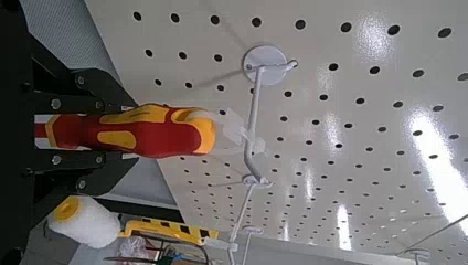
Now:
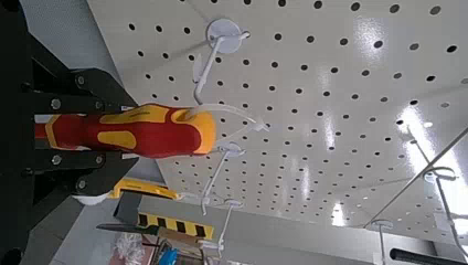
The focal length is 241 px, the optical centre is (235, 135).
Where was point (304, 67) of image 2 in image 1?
[360, 101]
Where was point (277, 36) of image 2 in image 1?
[332, 67]
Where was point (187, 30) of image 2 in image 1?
[218, 57]
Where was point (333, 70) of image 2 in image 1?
[397, 104]
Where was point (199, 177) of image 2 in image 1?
[217, 205]
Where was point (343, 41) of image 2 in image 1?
[418, 73]
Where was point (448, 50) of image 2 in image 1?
out of view
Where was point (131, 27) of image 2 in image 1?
[149, 53]
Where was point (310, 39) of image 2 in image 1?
[374, 70]
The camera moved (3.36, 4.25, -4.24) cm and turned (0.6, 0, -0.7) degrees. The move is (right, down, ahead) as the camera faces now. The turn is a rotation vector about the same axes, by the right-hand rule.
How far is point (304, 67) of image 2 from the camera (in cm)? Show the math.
Match in image 1: (360, 101)
Lens distortion: small
With the camera's turn undone = (360, 101) rotated by (-0.6, 0, 0.7) degrees = (360, 105)
Disparity in x = 360 - 304 = 56 px
Pixels from centre = 360 - 235 = 125 px
Depth = (focal length * move right - pixels from centre * move ahead) / disparity = (241 * 3.36 - 125 * (-4.24)) / 56 = (809.76 - (-530)) / 56 = 1339.76 / 56 = 23.9 cm
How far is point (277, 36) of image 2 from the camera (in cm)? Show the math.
Match in image 1: (332, 67)
Lens distortion: small
With the camera's turn undone = (332, 67) rotated by (-0.6, 0, 0.7) degrees = (333, 71)
Disparity in x = 333 - 277 = 56 px
Pixels from centre = 333 - 235 = 98 px
Depth = (focal length * move right - pixels from centre * move ahead) / disparity = (241 * 3.36 - 98 * (-4.24)) / 56 = (809.76 - (-415.52)) / 56 = 1225.28 / 56 = 21.9 cm
